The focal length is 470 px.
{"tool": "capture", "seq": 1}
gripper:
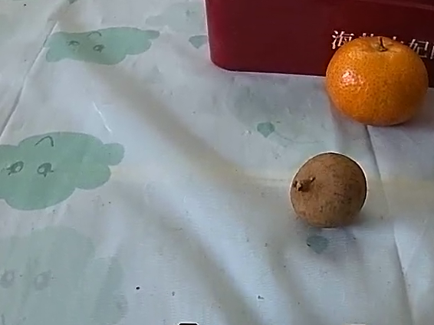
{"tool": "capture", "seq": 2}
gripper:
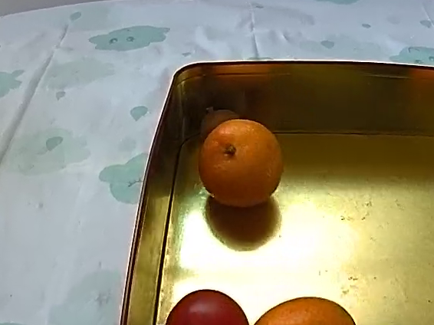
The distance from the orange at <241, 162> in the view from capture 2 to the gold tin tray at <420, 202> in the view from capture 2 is 9.8 cm.
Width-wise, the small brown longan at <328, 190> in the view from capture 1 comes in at 2.6 cm.
